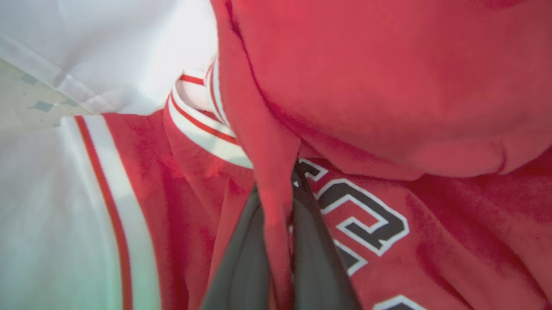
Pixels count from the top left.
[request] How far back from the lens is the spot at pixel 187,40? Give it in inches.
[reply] 5.0 in
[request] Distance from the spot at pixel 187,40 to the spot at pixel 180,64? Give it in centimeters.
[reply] 1.5 cm
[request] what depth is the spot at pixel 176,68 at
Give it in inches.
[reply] 5.2 in
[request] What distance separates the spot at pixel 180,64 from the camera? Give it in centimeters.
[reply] 13.1 cm
